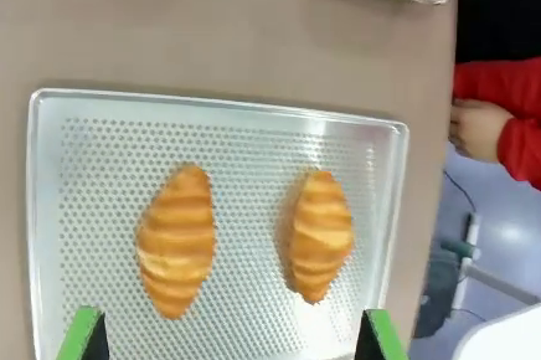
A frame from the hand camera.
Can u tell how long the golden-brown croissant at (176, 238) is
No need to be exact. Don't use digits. one hundred forty-three millimetres
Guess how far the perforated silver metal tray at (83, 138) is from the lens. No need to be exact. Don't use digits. three hundred eighty-five millimetres
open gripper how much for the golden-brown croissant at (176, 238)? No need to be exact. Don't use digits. seventy-one millimetres
